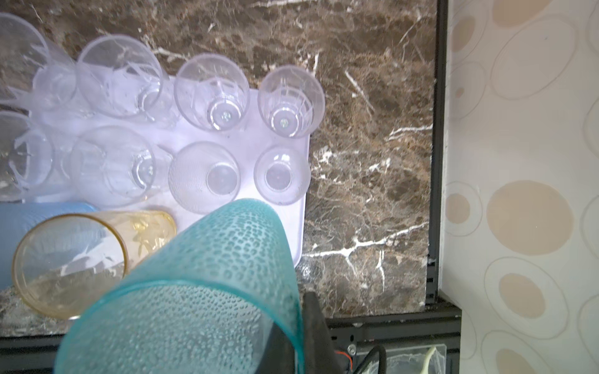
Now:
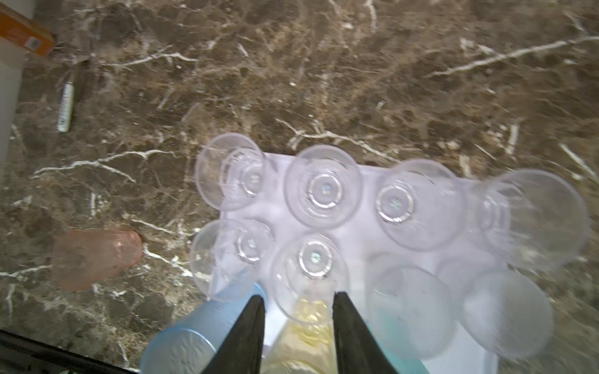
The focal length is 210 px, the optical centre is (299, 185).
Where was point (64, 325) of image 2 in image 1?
out of view
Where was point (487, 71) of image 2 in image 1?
[297, 8]
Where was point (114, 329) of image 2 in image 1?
out of view
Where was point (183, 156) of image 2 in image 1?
out of view
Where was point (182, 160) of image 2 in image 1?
out of view
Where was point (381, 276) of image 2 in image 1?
[179, 152]
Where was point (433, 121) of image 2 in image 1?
[257, 46]
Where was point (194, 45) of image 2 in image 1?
out of view
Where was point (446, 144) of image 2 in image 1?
[269, 67]
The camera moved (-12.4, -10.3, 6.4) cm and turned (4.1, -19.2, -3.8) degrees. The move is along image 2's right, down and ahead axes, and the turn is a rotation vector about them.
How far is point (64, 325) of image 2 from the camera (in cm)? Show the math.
Match in image 1: out of view, so can't triangulate
Depth ≈ 36.9 cm
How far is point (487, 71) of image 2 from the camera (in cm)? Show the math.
Match in image 1: (297, 8)
Lens distortion: small, but non-square pixels can throw off triangulation
Depth ≈ 28.6 cm
